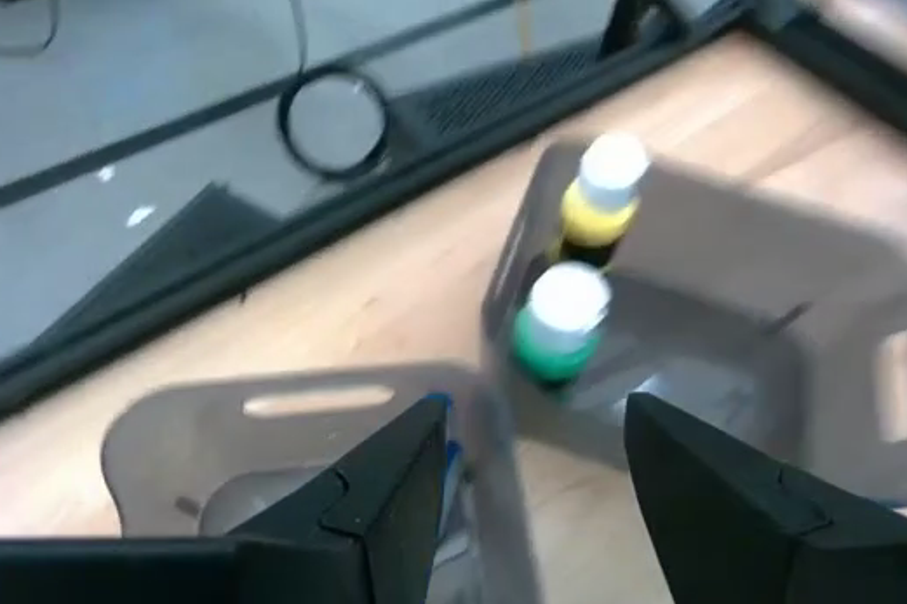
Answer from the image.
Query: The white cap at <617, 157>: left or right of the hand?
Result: It's right for the white cap at <617, 157>.
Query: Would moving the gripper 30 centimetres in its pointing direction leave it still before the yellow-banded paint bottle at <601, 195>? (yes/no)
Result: no
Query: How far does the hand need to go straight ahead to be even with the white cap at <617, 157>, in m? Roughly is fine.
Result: That'd be 0.16 metres.
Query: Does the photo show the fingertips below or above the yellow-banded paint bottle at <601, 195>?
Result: The fingertips appear below the yellow-banded paint bottle at <601, 195> in the photo.
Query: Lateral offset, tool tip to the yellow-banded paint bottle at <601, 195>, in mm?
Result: 44 millimetres to the right, roughly.
